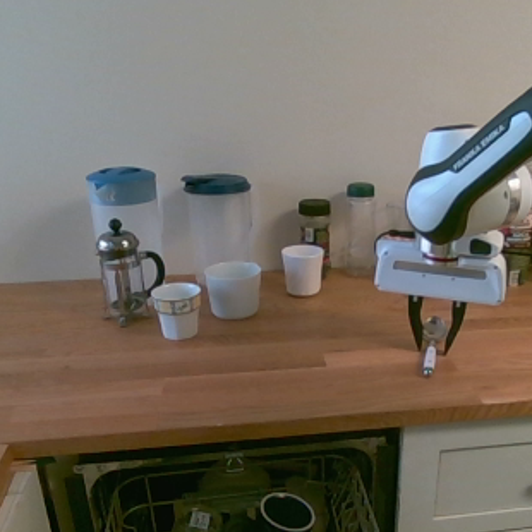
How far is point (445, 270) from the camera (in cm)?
103.1
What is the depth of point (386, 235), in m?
1.049
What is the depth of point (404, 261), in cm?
104.7
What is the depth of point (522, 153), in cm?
74.3
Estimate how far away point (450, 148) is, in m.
0.927
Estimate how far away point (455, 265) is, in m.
1.019
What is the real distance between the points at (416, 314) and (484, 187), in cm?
32.3
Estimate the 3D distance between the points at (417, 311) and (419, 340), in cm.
5.1
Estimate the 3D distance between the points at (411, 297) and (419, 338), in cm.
7.1
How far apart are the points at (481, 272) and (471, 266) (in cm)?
1.7
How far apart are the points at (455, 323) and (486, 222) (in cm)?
22.9
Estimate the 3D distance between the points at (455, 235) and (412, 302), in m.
0.230
